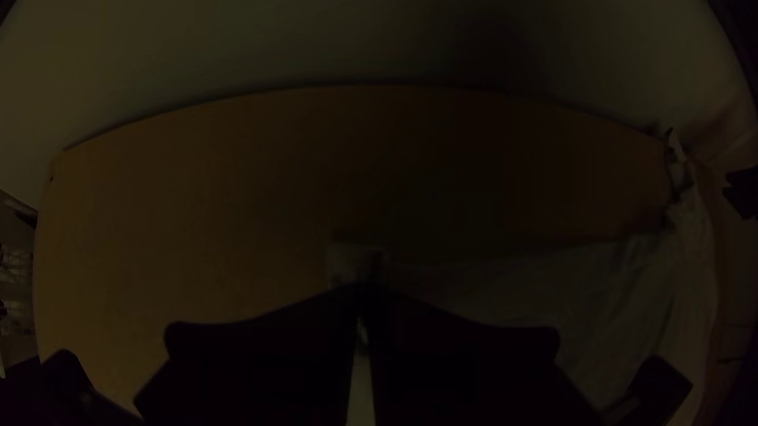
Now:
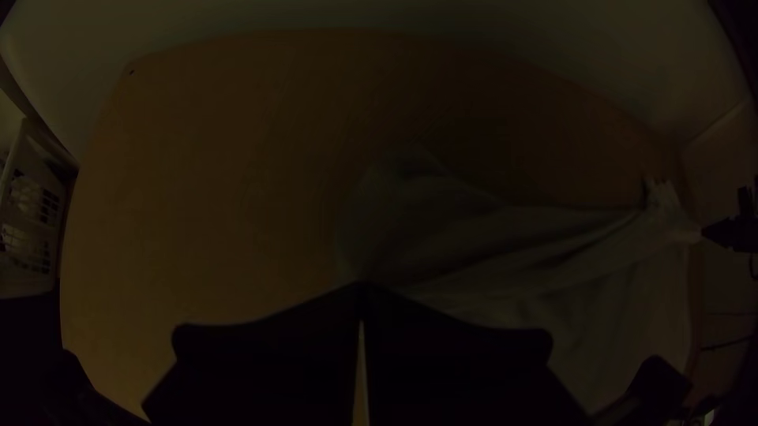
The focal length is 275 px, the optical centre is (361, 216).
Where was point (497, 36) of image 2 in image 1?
[533, 62]
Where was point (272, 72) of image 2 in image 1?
[162, 208]
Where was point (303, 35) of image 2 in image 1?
[208, 114]
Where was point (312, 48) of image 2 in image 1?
[216, 146]
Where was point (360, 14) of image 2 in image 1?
[300, 53]
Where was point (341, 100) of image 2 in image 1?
[256, 273]
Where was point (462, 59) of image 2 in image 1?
[481, 125]
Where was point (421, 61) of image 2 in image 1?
[405, 146]
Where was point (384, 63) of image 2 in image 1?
[335, 166]
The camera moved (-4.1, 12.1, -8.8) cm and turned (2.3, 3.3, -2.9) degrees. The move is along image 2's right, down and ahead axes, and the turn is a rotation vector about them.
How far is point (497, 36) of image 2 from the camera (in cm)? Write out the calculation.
In image 1: (533, 62)
Lens distortion: too large to triangulate
Depth ≈ 25.9 cm
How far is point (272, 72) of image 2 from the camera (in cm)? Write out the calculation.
In image 1: (162, 208)
Lens distortion: too large to triangulate
Depth ≈ 20.7 cm
